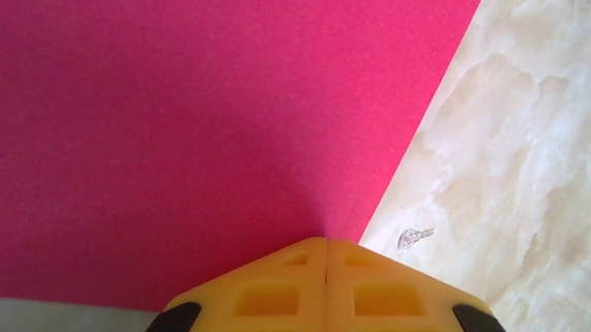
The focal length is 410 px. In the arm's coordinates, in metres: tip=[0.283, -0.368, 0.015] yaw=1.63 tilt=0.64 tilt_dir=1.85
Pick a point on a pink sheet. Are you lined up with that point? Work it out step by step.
Pink sheet: pixel (230, 35)
Where the gripper would land if lowered vertically: (325, 258)
Error right in the picture ≈ -0.019 m
Error up in the picture ≈ 0.053 m
Picture right, in the arm's axes = (cos(yaw), sin(yaw)) = (cos(1.63), sin(1.63)) = (-0.059, 0.998)
Picture up, in the arm's axes = (-sin(yaw), cos(yaw)) = (-0.998, -0.059)
Move = error right · picture right + error up · picture up = -0.019 · (-0.059, 0.998) + 0.053 · (-0.998, -0.059) = (-0.052, -0.022) m
Target = tip + move = (0.283, -0.368) + (-0.052, -0.022) = (0.231, -0.390) m
Distance to move = √((-0.052)² + (-0.022)²) = 0.056 m
Lined up (within 0.02 m)? 0.056 ≥ 0.02, so no
